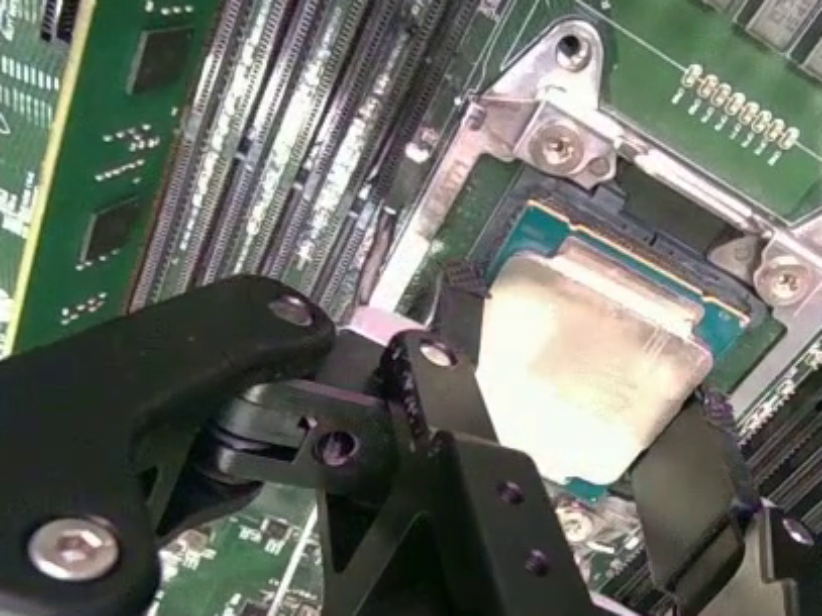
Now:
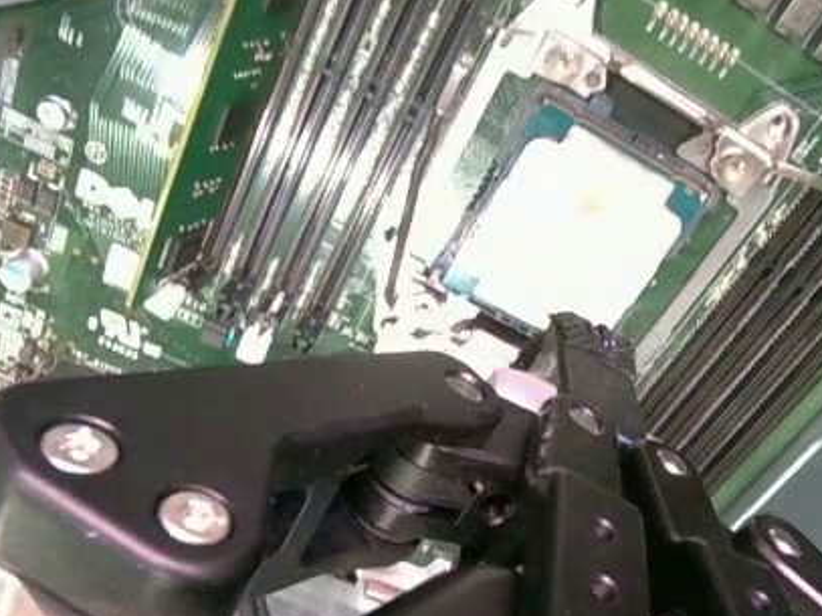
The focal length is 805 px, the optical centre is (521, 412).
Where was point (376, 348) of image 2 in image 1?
hidden
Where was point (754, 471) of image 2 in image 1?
hidden
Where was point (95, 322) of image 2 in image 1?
out of view
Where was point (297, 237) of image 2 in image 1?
hidden
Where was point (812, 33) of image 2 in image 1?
out of view
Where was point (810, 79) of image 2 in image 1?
out of view
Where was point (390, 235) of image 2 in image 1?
hidden
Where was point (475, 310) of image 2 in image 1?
hidden
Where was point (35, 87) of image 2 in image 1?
out of view
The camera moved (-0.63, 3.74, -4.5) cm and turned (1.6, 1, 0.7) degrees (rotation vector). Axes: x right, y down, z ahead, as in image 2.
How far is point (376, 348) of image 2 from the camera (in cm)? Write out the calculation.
In image 1: hidden, so can't triangulate
Estimated depth ≈ 22.2 cm
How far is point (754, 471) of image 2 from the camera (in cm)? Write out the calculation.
In image 1: hidden, so can't triangulate
Estimated depth ≈ 24.2 cm
